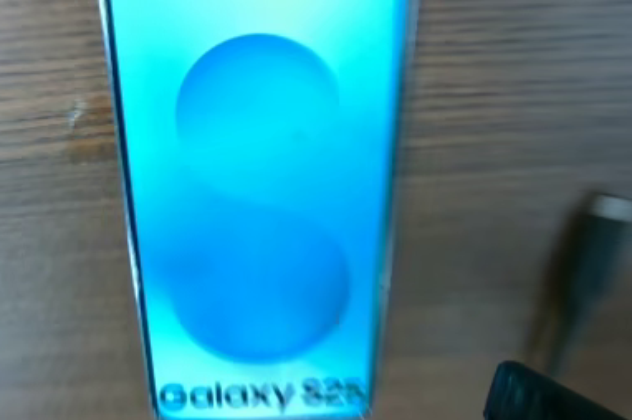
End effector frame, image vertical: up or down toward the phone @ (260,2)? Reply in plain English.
Camera frame says up.

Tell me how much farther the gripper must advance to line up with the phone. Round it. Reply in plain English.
That'd be 0.06 m.

